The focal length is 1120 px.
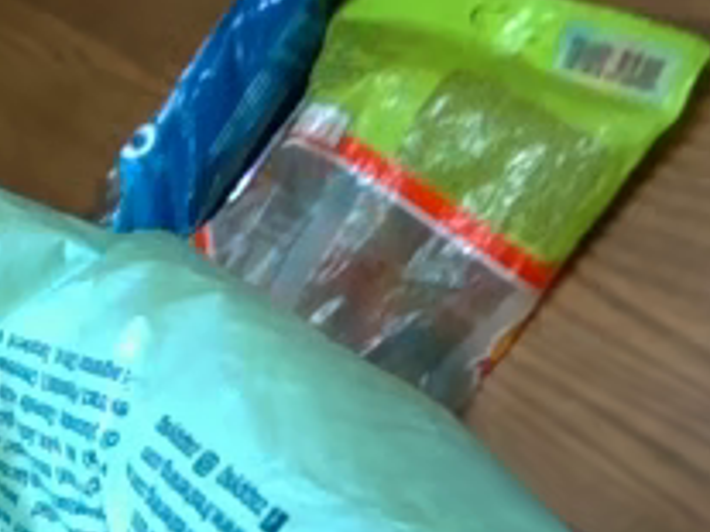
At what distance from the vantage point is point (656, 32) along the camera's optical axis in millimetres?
345

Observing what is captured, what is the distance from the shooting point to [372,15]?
0.407 meters

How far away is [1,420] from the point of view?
0.337 ft

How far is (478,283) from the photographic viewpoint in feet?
1.120

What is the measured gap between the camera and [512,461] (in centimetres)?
35.2

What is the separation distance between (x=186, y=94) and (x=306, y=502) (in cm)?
34.8

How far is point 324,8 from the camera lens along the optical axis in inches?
16.12

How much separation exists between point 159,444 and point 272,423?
1.0cm

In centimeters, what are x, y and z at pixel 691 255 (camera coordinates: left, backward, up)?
(-10.0, -34.2, 0.3)

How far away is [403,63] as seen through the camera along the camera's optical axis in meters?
0.368

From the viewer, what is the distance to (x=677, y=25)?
36.6 centimetres

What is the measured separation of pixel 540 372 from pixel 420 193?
0.068 metres

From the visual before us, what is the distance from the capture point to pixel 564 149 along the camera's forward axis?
1.121 ft

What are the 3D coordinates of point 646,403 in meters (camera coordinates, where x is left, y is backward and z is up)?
(-0.085, -0.337, -0.041)

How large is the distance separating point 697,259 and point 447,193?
77mm

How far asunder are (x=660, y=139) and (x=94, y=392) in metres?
0.290

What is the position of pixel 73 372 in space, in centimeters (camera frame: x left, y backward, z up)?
(2.5, -9.8, -1.0)

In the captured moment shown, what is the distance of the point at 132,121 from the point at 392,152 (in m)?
0.169
